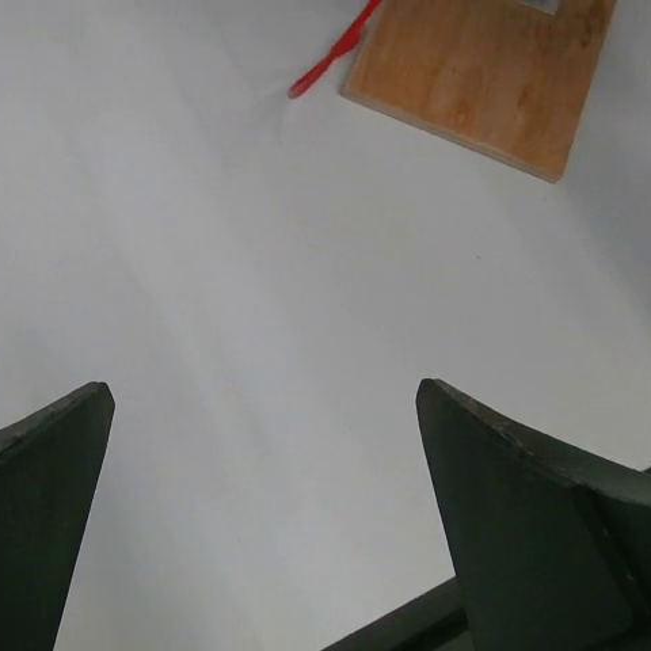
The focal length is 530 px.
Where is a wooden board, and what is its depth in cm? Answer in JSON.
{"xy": [491, 75], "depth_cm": 50.6}
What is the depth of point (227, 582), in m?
0.404
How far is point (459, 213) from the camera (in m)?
0.483
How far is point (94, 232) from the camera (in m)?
0.456
